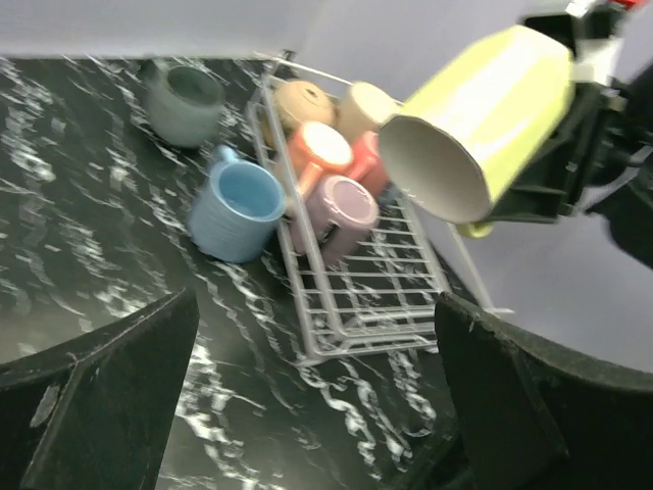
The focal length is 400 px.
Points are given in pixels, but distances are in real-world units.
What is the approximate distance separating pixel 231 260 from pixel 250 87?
381 mm

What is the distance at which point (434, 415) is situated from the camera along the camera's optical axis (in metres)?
0.53

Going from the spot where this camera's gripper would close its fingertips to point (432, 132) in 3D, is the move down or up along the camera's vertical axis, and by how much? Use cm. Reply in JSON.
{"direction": "up", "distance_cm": 8.0}

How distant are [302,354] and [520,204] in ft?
0.99

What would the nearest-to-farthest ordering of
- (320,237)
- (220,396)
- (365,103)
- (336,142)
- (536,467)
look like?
(536,467), (220,396), (320,237), (336,142), (365,103)

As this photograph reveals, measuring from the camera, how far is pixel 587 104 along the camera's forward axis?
0.27m

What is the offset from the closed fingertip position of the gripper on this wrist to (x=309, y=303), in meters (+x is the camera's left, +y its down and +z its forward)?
(0.011, 0.054, 0.377)

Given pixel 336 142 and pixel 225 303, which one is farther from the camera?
pixel 336 142

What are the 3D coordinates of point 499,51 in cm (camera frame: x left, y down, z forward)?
(-10.3, -11.2, 22.7)

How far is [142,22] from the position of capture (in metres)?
0.61

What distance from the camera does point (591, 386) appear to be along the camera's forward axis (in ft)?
0.21

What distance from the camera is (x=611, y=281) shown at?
615 millimetres

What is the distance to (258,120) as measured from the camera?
58.6 centimetres

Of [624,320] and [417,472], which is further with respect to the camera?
[624,320]

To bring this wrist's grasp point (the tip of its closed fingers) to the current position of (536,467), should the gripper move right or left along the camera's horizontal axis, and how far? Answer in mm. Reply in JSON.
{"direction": "right", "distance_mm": 45}

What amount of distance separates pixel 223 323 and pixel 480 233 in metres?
0.29

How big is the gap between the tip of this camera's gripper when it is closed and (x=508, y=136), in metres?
0.14

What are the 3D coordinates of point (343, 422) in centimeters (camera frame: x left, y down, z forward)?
(-2.8, 20.2, 46.2)

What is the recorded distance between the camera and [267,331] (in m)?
0.48

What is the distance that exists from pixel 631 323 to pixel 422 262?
328 mm

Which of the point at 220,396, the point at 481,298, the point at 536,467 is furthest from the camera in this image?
the point at 481,298

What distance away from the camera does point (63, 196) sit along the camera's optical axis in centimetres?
43.6

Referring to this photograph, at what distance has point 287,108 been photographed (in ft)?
1.76

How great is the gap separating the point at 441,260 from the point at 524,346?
68.4 centimetres

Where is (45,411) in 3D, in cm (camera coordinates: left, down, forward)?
(4.7, 2.8, 6.8)

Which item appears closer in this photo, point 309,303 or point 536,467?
point 536,467

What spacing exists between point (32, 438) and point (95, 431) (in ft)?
0.06
